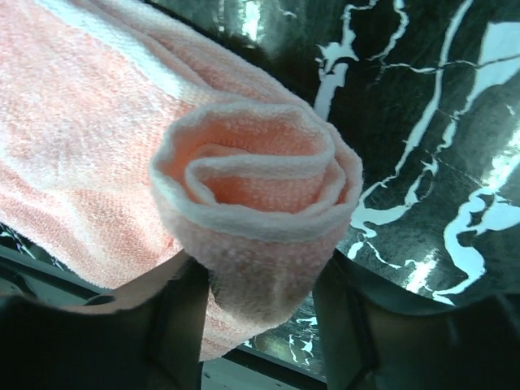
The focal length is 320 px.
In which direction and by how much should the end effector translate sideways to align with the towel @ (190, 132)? Left: 2.2 cm.
